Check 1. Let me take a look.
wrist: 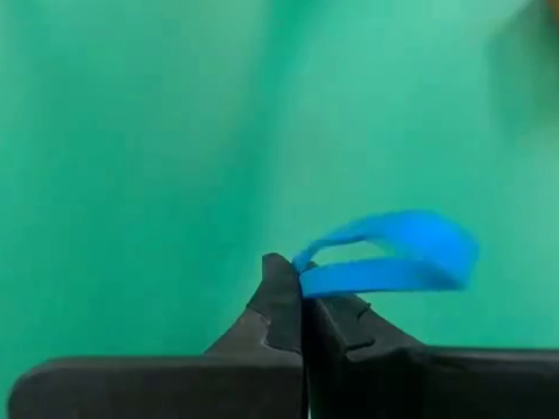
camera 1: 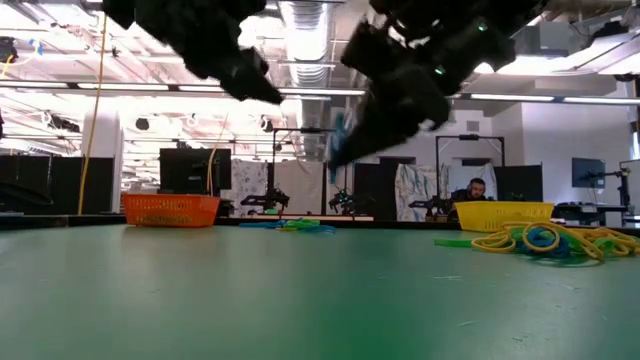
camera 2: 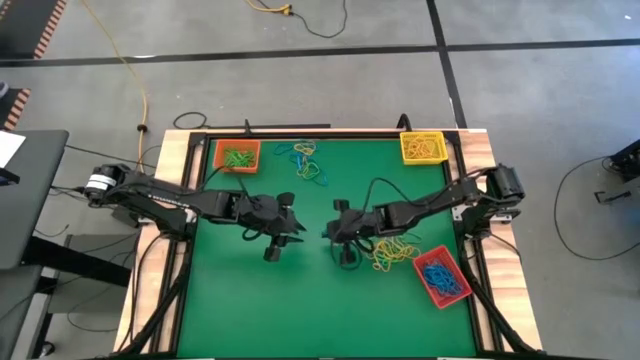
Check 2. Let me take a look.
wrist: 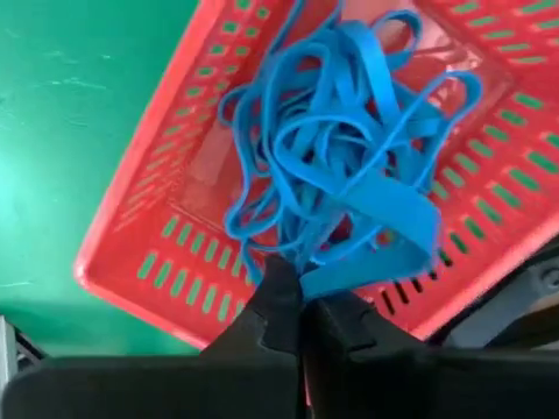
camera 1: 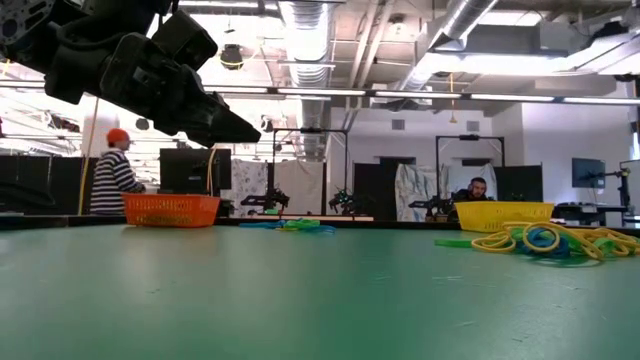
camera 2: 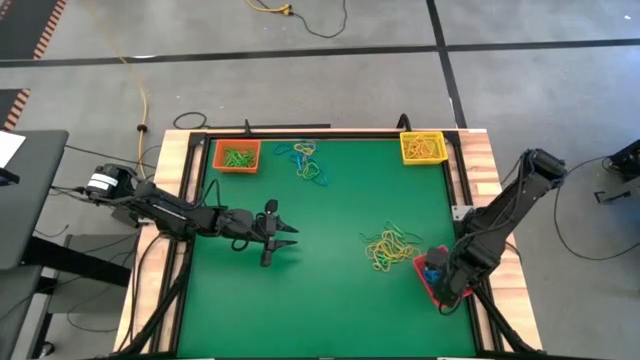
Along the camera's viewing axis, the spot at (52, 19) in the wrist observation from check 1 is 228 mm out.
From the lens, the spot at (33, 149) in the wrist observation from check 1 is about 189 mm away.
